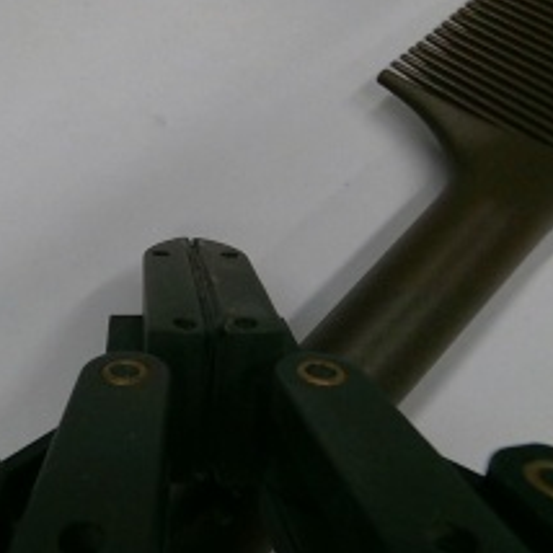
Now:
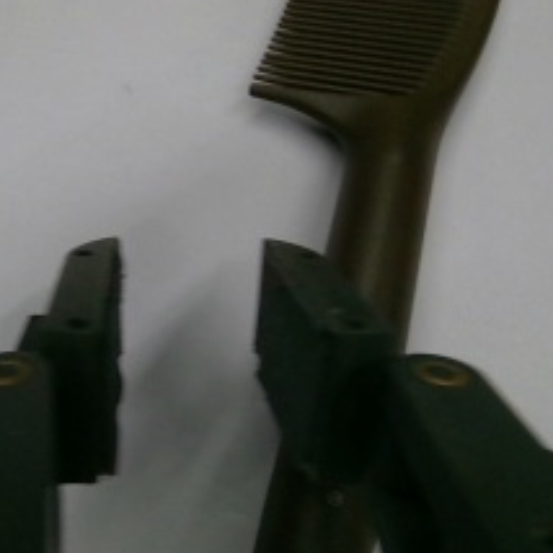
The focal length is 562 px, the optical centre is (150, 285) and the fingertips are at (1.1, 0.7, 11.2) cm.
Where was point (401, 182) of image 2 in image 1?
[489, 243]
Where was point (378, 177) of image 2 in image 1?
[461, 221]
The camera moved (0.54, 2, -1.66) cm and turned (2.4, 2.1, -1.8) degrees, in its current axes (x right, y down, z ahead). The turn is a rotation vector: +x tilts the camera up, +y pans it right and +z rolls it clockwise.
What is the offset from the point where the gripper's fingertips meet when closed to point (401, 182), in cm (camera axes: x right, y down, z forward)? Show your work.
Match in image 1: (489, 243)
Lens distortion: small
Without the rotation = (489, 243) rotated by (-2.4, -2.1, 1.8) degrees = (462, 277)
Disparity in y = 277 - 182 = 95 px
Pixels from centre = 277 - 285 = -8 px
Depth = (focal length * move down - pixels from centre * move ahead) / disparity = (562 * 2 - (-8) * (-1.66)) / 95 = (1124 - 13.28) / 95 = 1110.72 / 95 = 11.7 cm
Right of the camera = (x - centre x) * depth / focal length = (401 - 150) * 11.7 / 562 = 5.2 cm
Down from the camera = (y - centre y) * depth / focal length = (182 - 285) * 11.7 / 562 = -2.1 cm
Offset = (right, down, depth) - fingertips = (5.2, -2.1, 11.7) - (1.1, 0.7, 11.2) = (4.1, -2.8, 0.5) cm
Would the fingertips close on that exact spot? no
